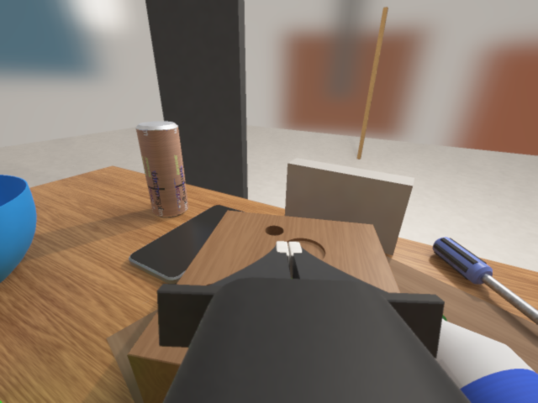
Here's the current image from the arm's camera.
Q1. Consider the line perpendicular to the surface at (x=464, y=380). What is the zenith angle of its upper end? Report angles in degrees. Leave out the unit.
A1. 43

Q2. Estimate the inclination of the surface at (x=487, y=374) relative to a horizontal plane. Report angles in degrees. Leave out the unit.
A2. 22

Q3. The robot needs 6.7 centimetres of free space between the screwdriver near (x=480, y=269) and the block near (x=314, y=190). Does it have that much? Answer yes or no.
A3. no

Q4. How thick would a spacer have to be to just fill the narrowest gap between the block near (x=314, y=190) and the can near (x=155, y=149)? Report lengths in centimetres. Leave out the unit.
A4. 15.4

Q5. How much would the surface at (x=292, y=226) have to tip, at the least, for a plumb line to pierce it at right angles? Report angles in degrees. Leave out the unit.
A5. 0

